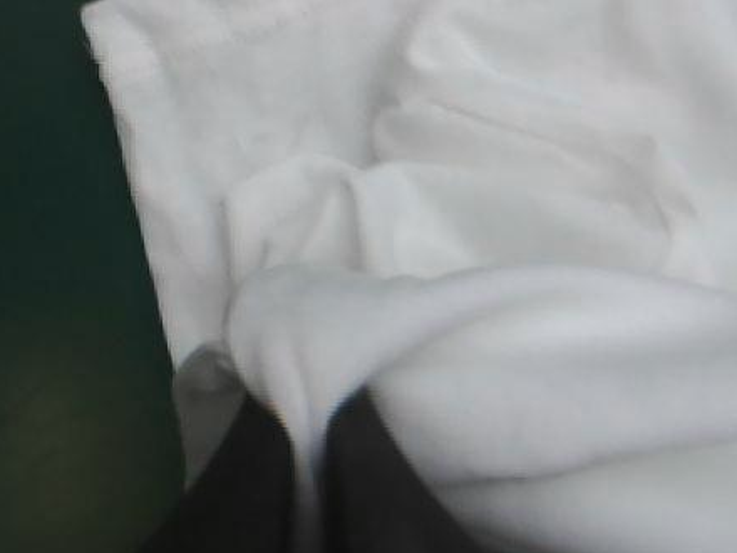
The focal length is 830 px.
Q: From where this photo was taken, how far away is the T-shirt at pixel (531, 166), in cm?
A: 22.9
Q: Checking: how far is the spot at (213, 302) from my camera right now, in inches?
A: 8.8
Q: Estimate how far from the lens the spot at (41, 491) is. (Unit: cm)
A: 22.8
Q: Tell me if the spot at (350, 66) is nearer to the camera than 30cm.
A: Yes.
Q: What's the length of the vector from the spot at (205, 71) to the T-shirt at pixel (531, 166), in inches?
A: 3.7
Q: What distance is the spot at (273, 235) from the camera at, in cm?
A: 22.4
